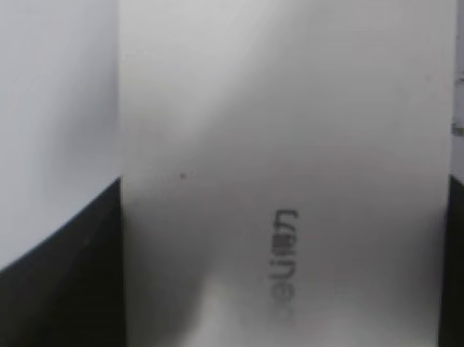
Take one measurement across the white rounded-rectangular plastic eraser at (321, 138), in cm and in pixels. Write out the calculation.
Physical size ≈ 5.8 cm
Edges: (122, 138), (449, 138)
Size in pixels = 449 − 122 = 327 px
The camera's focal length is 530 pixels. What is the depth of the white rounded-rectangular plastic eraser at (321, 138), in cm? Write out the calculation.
Depth = focal length × physical size ÷ size in pixels = 530 × 5.8 ÷ 327 = 9.4 cm
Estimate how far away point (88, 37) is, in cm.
14.1
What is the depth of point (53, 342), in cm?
7.0
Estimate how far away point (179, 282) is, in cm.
9.5
